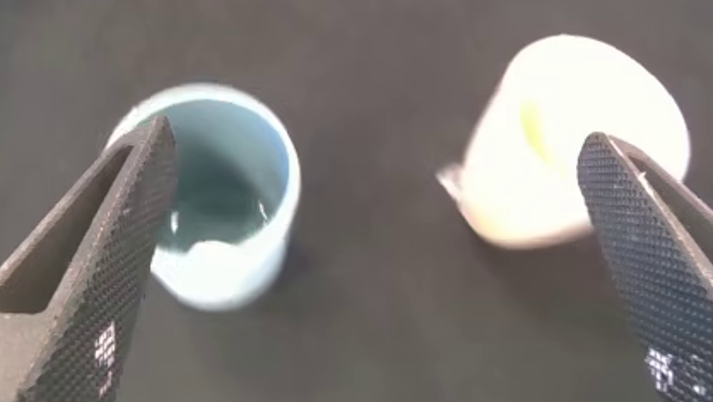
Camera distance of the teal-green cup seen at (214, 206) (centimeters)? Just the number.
29.9
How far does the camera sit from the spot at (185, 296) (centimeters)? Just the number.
26.6
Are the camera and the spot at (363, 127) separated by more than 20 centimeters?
yes
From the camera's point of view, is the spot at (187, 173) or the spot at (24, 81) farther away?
spot at (24, 81)
